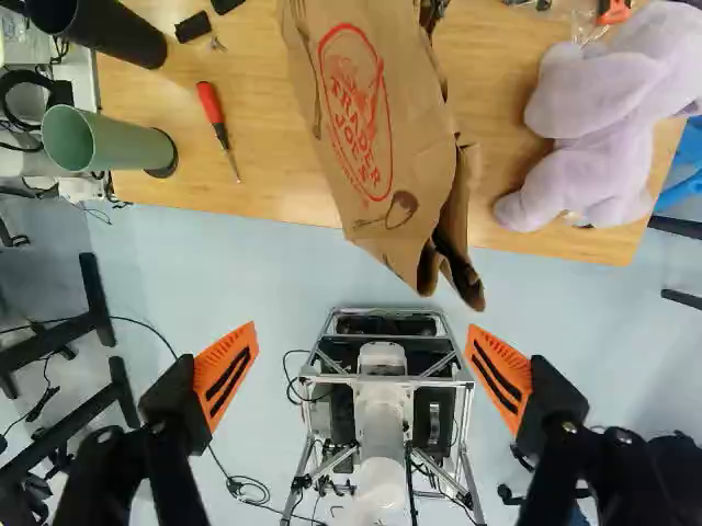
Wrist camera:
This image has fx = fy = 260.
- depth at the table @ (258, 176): 20.3 in
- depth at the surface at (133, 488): 4.0 in
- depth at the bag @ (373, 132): 11.5 in
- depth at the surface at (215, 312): 56.7 in
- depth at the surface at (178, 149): 20.2 in
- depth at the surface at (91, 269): 55.7 in
